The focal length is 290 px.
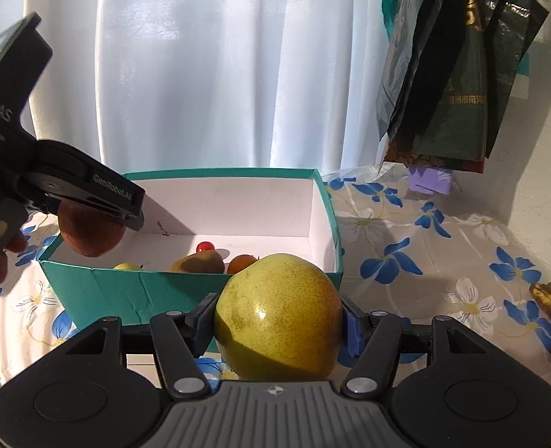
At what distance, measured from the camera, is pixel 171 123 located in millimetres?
500

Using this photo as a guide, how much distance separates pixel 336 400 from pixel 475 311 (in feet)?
1.155

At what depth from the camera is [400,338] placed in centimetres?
7.6

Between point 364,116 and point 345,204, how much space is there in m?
0.200

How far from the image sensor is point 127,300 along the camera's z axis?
22.7 centimetres

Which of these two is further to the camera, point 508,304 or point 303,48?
point 303,48

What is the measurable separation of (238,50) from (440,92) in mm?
346

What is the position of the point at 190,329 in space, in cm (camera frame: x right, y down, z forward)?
(-2.9, 3.6, 9.3)

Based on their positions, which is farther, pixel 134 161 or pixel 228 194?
pixel 134 161

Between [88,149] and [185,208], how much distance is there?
0.876ft

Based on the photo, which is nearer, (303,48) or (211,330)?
(211,330)

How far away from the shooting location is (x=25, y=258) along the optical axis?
1.231 feet

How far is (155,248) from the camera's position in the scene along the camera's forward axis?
40.7cm

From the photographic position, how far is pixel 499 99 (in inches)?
11.23

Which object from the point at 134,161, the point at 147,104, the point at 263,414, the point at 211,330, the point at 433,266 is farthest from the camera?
the point at 134,161

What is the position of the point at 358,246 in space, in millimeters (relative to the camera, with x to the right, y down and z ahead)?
(121, 33, 418)

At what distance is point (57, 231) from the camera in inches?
17.55

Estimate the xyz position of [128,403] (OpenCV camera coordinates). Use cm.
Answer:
(-3.0, 3.6, 4.5)

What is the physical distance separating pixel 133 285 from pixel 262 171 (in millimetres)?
228

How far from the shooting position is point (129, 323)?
0.809ft

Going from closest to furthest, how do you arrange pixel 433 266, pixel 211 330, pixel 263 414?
pixel 263 414 < pixel 211 330 < pixel 433 266

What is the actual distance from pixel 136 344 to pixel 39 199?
11.4 centimetres

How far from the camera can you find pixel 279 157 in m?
0.594
